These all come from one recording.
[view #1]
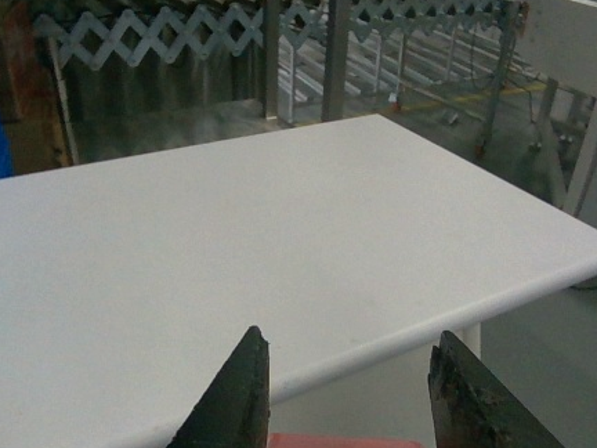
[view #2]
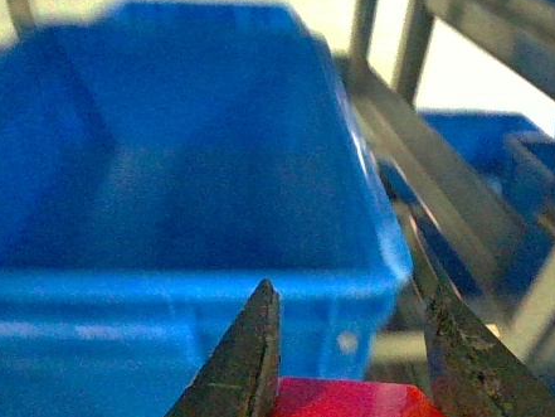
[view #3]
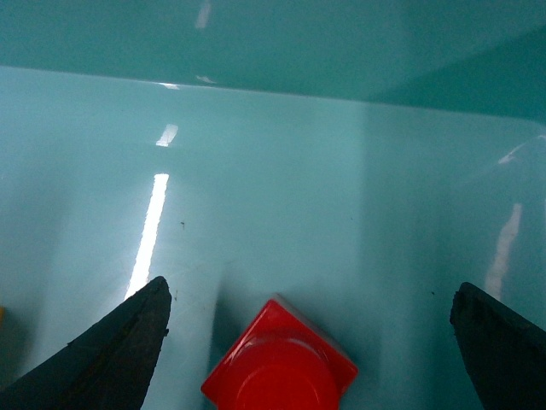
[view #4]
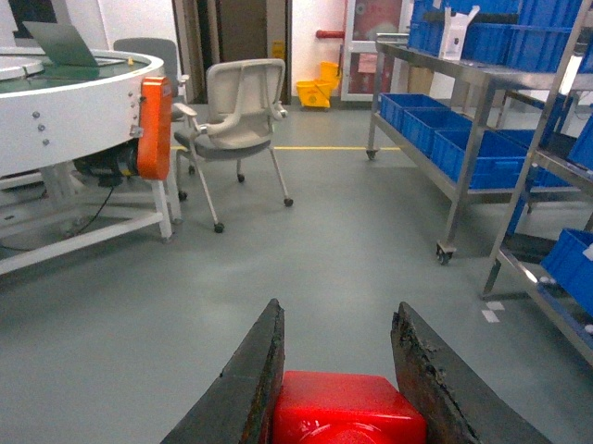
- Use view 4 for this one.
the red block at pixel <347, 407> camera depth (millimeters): 76
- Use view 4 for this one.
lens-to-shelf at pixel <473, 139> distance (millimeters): 1521
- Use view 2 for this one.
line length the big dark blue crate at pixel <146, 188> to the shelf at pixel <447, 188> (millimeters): 385
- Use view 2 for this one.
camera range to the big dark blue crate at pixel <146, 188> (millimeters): 596
